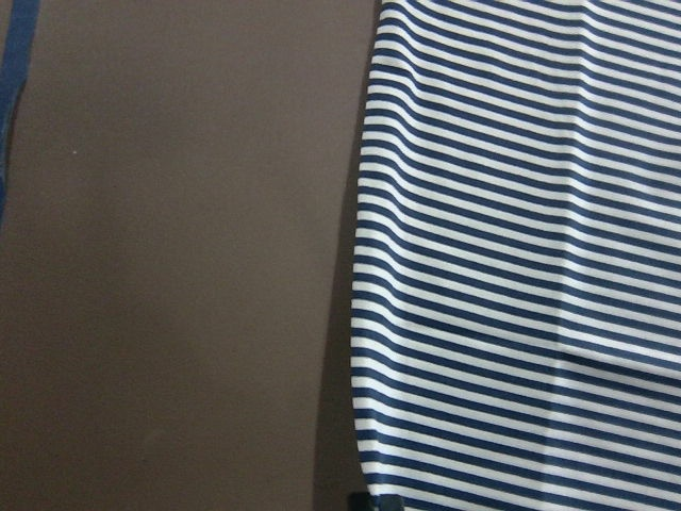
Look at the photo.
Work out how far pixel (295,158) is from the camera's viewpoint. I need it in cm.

19.1

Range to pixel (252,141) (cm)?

19.1

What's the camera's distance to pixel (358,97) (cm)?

19.6

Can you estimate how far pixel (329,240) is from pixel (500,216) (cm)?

6.8

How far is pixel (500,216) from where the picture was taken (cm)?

19.5

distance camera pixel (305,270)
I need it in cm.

18.6

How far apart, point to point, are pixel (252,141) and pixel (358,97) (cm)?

4.5

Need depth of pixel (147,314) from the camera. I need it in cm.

18.0

